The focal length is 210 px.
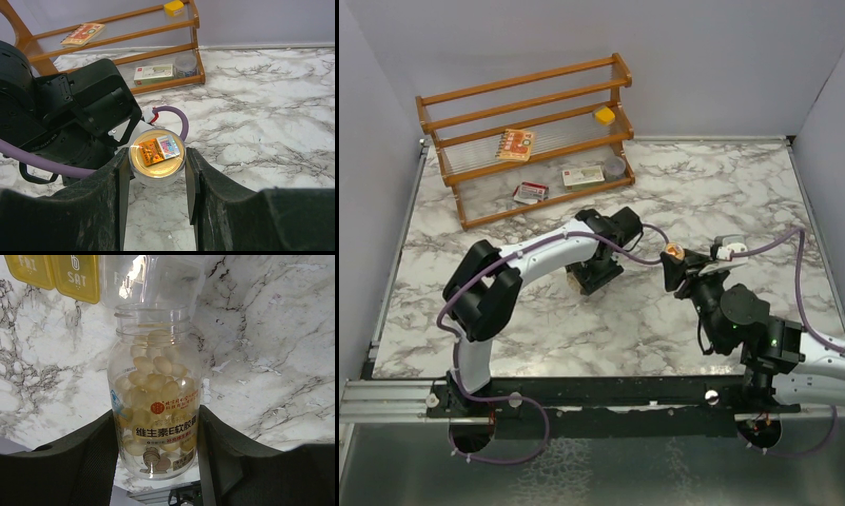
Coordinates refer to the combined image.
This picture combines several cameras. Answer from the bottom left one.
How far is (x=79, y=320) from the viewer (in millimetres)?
171

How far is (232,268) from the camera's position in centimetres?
12.0

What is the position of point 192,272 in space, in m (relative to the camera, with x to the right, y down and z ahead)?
(0.014, -0.069, 0.126)

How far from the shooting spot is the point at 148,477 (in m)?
0.119

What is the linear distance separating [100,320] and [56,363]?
9.1 cm

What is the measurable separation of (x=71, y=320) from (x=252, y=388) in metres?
0.169

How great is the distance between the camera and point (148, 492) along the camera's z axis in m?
0.523

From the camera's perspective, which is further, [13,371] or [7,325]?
[13,371]

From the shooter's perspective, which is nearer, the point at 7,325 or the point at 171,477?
the point at 171,477

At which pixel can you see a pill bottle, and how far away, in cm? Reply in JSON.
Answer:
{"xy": [157, 412], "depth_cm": 10.0}

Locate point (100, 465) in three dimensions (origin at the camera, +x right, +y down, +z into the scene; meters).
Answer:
(-0.031, 0.037, 0.091)

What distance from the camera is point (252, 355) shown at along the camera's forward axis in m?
0.159

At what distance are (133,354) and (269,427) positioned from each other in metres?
0.187

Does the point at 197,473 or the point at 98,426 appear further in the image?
the point at 197,473

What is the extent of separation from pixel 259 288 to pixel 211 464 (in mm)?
106

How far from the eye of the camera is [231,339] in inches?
6.05

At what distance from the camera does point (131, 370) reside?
3.77 inches

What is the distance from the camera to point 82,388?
243 millimetres
